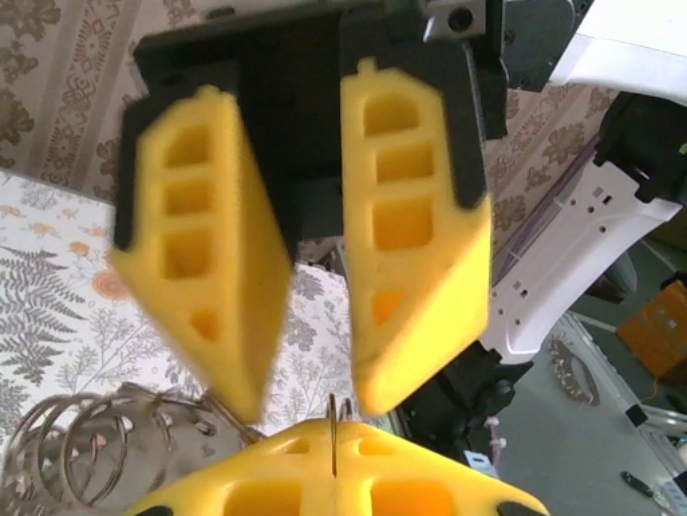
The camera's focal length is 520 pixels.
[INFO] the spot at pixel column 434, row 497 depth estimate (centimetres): 7.1
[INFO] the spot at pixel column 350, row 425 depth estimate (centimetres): 8.7
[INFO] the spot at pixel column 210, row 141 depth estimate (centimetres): 10.8
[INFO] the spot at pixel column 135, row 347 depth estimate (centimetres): 47.0
